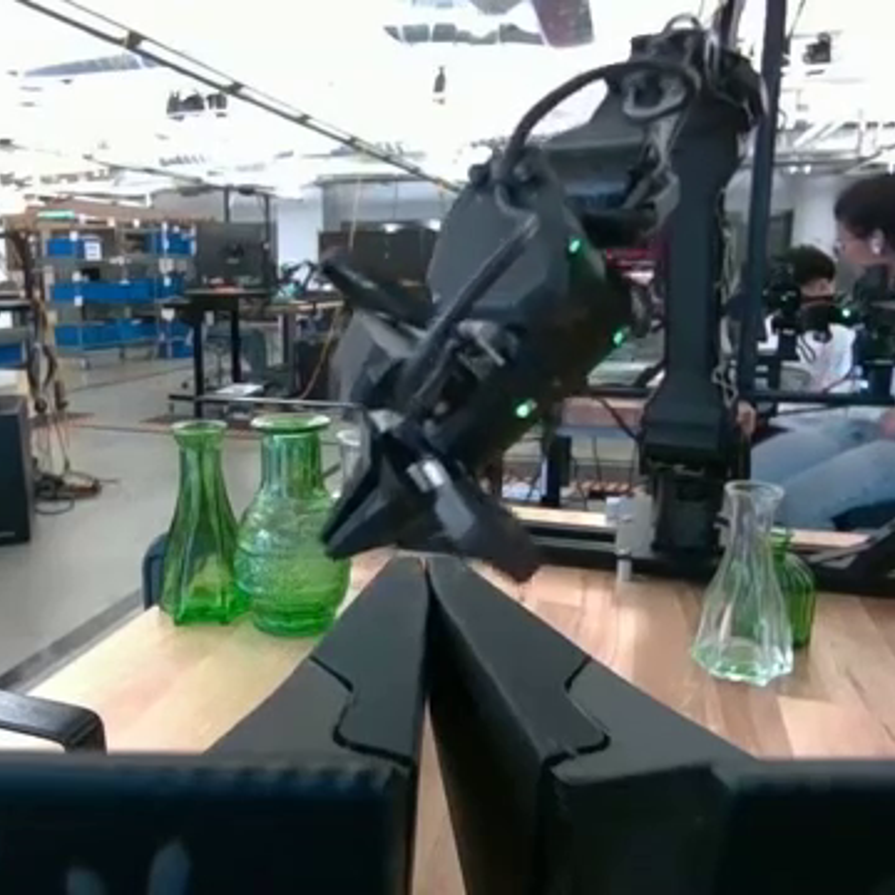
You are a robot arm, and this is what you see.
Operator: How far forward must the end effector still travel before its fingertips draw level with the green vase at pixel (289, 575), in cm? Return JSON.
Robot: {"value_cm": 34.9}
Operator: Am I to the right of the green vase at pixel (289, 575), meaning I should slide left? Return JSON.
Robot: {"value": true}
